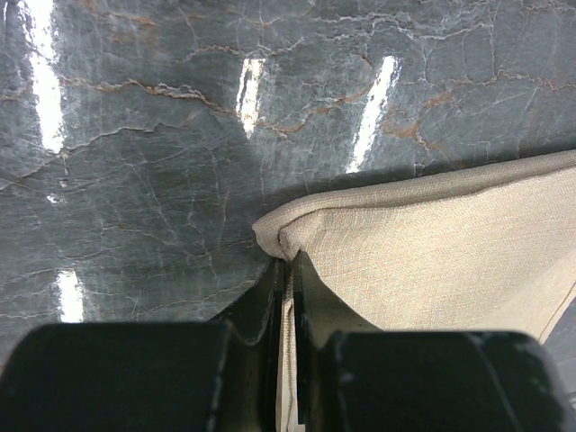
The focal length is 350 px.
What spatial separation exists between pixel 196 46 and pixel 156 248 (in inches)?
2.78

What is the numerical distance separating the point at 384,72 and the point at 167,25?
2.76 inches

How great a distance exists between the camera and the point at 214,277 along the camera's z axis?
145 mm

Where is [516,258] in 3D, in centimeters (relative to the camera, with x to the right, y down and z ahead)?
(12.5, 2.3, 19.6)

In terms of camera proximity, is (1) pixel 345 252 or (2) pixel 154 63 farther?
(1) pixel 345 252

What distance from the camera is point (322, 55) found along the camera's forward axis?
0.110 metres

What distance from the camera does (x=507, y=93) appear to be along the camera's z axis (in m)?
0.142

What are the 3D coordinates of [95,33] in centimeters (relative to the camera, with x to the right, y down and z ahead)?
(-5.0, -4.6, 8.8)

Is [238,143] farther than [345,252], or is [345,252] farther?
[345,252]

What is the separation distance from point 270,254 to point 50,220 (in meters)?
0.078

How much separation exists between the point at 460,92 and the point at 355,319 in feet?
0.335

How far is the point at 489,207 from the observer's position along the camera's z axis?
0.162 metres

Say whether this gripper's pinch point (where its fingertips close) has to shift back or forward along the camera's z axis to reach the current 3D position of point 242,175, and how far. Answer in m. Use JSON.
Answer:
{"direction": "back", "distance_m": 0.026}

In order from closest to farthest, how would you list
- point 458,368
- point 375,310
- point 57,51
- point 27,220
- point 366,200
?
point 458,368 < point 57,51 < point 27,220 < point 366,200 < point 375,310

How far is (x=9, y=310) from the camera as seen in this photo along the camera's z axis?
0.122 meters

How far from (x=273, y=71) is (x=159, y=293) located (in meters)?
0.095

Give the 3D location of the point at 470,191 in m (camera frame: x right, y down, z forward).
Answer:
(0.078, -0.012, 0.155)

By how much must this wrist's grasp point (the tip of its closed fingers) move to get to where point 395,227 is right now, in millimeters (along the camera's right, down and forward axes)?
(46, -14, 3)

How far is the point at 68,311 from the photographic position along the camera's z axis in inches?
5.16

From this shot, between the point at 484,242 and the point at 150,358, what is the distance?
0.598 feet

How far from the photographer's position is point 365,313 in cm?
18.5

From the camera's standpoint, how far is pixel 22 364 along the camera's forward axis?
32mm

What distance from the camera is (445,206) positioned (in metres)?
0.153

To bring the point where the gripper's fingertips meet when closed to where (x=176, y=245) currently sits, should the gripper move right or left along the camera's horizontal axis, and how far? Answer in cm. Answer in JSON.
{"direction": "left", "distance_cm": 4.1}

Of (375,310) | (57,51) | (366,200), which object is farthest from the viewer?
(375,310)

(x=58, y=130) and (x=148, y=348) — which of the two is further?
(x=58, y=130)

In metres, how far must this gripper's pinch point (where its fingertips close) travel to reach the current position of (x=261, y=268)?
0.013
